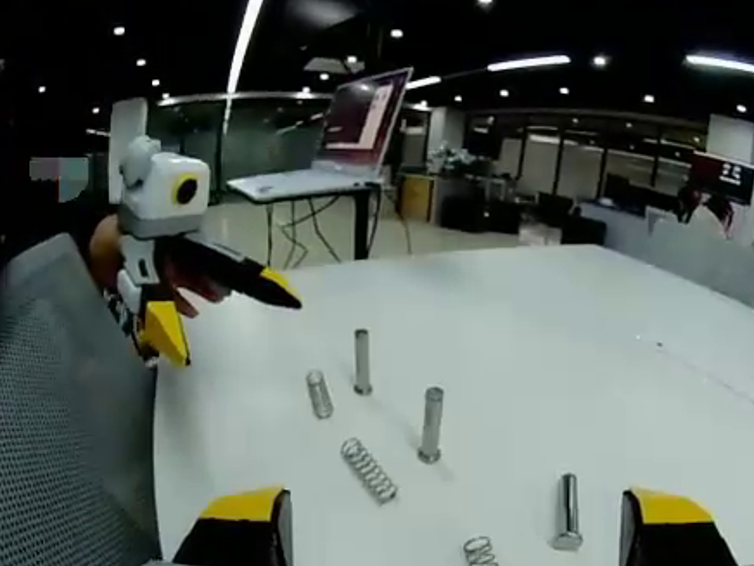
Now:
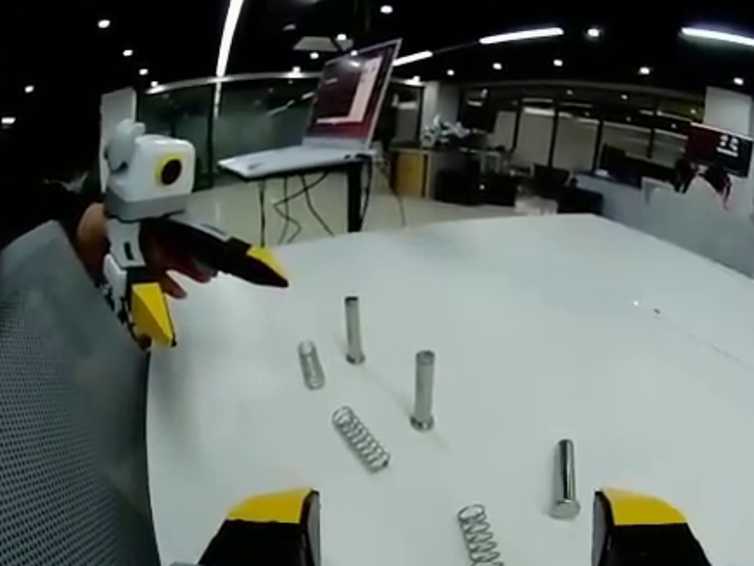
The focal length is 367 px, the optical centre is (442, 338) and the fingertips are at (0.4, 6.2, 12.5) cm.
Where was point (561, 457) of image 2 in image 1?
[564, 490]
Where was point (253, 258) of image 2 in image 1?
[266, 279]
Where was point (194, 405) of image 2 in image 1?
[202, 427]
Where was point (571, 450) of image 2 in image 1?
[574, 484]
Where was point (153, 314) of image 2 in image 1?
[167, 332]
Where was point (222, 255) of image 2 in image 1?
[236, 275]
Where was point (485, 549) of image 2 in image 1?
out of view
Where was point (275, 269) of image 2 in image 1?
[289, 290]
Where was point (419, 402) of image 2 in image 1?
[427, 436]
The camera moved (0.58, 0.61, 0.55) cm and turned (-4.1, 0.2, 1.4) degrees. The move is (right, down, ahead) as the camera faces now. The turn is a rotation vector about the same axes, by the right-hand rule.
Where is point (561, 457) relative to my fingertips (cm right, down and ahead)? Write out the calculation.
Same point in image 1: (564, 490)
Lens distortion: too large to triangulate
Depth ≈ 22.2 cm
Right of the camera ≈ 7.8 cm
Down from the camera ≈ 7.7 cm
Offset = (right, down, depth) - fingertips = (7.8, 7.7, 22.2) - (0.4, 6.2, 12.5) = (7.4, 1.5, 9.7) cm
If I closed now, would that point be between the fingertips? no
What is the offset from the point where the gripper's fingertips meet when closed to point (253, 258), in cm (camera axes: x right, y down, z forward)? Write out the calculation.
Same point in image 1: (266, 279)
Lens distortion: too large to triangulate
Depth ≈ 27.2 cm
Right of the camera ≈ -15.7 cm
Down from the camera ≈ -6.7 cm
Offset = (right, down, depth) - fingertips = (-15.7, -6.7, 27.2) - (0.4, 6.2, 12.5) = (-16.1, -12.9, 14.7) cm
If I closed now, would that point be between the fingertips? no
